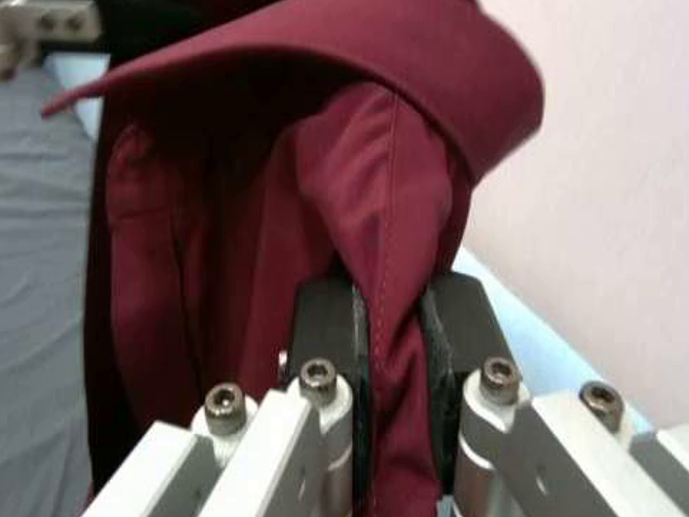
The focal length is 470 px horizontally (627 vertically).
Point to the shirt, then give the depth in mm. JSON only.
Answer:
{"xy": [354, 145], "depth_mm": 124}

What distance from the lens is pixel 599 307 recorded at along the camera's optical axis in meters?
0.56

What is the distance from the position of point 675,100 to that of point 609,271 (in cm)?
15.1

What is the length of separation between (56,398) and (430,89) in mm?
682

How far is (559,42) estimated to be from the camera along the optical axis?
55.5cm

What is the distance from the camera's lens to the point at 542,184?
0.59 m

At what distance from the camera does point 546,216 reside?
0.59 meters

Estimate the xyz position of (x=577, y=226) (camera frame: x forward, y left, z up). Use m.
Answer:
(0.568, -0.283, 0.028)

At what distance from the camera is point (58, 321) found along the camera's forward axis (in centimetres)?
69.6

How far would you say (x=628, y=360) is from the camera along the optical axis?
0.55m

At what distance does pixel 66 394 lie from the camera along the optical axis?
2.082 feet

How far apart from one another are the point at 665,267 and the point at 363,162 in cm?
52.4

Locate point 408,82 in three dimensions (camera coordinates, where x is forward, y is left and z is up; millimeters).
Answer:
(124, -17, 35)

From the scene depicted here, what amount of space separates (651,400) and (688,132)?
0.23 m

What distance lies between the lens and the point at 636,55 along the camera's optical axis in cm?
50.5
